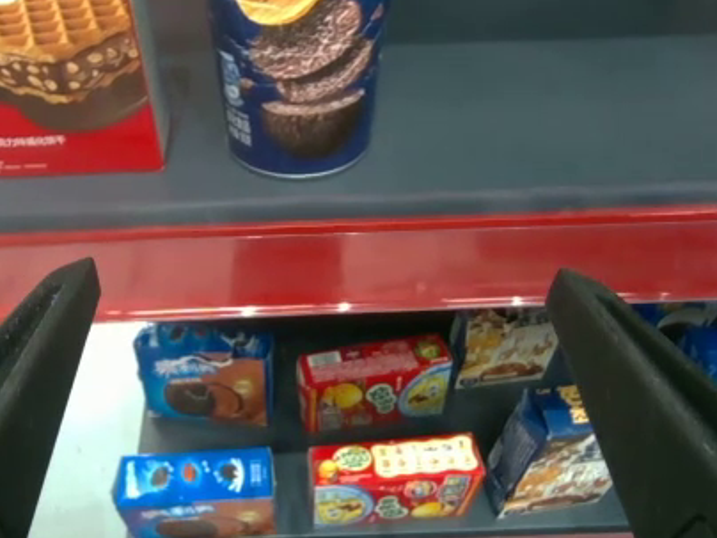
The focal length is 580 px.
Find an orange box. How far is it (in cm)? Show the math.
Location: (393, 480)
Edges: (313, 487), (483, 473)
Apparent size = √((483 - 313)² + (487 - 473)²) = 171 px
Physical size ≈ 13.6 cm
Distance = focal length · physical size / apparent size = 580 · 13.6 / 171 = 46.1 cm
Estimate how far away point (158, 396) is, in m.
0.570
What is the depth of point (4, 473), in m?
0.087
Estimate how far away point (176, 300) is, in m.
0.234
